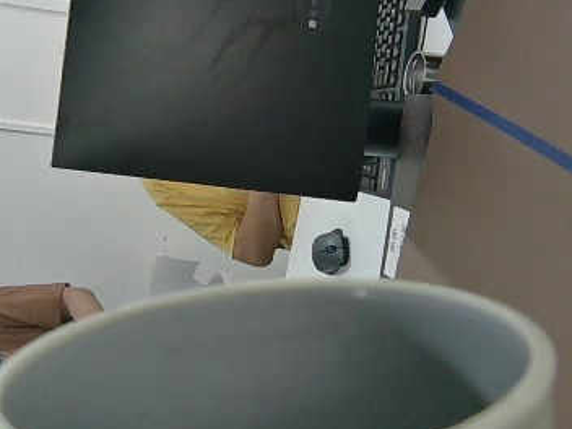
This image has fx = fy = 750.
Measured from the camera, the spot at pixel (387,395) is 15.6 cm away.
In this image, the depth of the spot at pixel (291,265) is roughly 151.4 cm.
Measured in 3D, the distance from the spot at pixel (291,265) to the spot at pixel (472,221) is 90.3 cm.
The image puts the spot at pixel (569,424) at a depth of 49.2 cm.
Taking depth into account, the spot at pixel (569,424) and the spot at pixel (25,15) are 229.1 cm apart.
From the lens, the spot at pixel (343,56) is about 78.0 cm away.
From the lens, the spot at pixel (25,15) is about 238.2 cm away.
